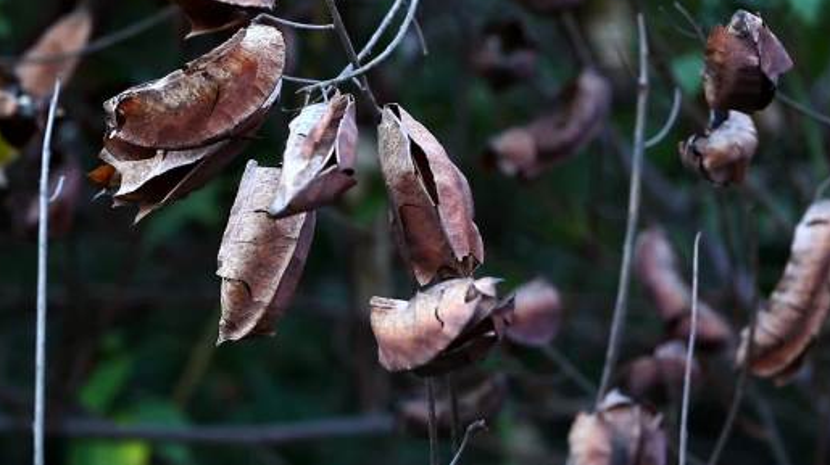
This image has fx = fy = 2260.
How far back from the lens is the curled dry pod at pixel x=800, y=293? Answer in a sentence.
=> The depth is 687 millimetres.
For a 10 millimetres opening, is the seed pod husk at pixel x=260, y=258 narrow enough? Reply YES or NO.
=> NO
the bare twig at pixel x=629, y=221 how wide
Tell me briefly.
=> About 3 millimetres across.
